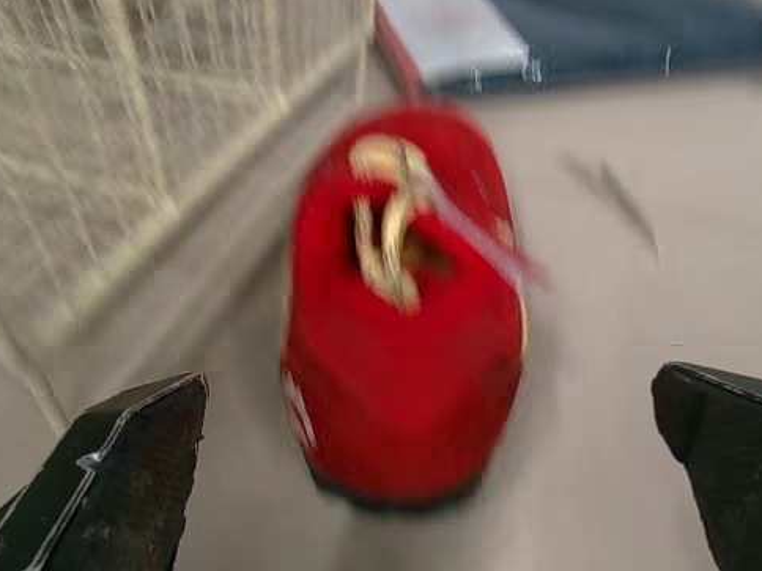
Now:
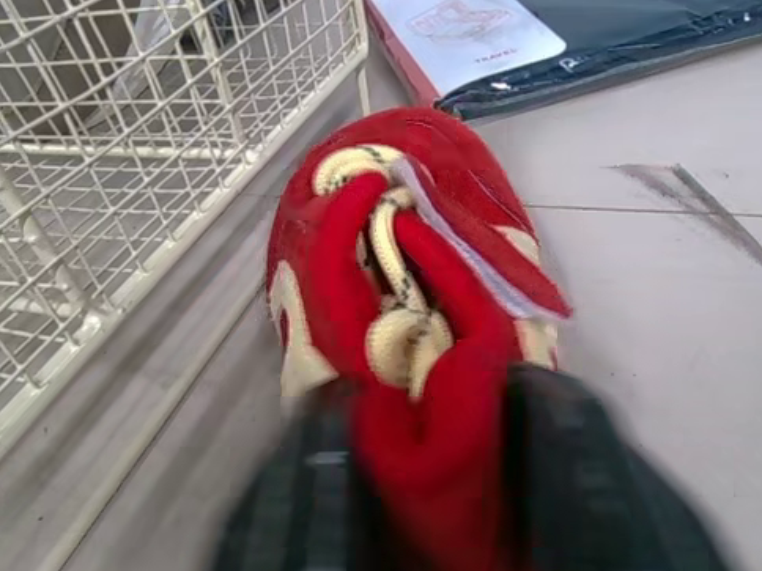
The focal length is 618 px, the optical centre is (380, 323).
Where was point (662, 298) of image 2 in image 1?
[580, 256]
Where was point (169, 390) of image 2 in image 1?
[198, 278]
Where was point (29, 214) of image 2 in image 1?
[148, 115]
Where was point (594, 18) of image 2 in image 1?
[552, 32]
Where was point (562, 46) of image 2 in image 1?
[526, 52]
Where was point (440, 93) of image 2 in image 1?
[425, 73]
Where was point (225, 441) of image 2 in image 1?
[248, 319]
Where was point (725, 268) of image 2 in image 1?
[626, 241]
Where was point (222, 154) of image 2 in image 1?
[262, 94]
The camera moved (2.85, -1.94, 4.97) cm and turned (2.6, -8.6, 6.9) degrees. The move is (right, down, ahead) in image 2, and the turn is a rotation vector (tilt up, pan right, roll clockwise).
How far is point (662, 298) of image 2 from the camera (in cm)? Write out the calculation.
Match in image 1: (580, 256)
Lens distortion: small
Without the rotation = (580, 256) rotated by (-2.6, 8.6, -6.9) degrees = (678, 250)
Disparity in y = 250 - 298 = -48 px
Pixels from centre = 250 - 323 = -73 px
Depth = (focal length * move down - pixels from centre * move ahead) / disparity = (618 * (-1.94) - (-73) * 4.97) / (-48) = (-1198.92 - (-362.81)) / (-48) = -836.11 / (-48) = 17.4 cm
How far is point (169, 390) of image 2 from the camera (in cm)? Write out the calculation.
Match in image 1: (198, 278)
Lens distortion: small
Without the rotation = (198, 278) rotated by (-2.6, 8.6, -6.9) degrees = (293, 323)
Disparity in x = 293 - 169 = 124 px
Pixels from centre = 293 - 380 = -87 px
Depth = (focal length * move right - pixels from centre * move ahead) / disparity = (618 * 2.85 - (-87) * 4.97) / 124 = (1761.3 - (-432.39)) / 124 = 2193.69 / 124 = 17.7 cm
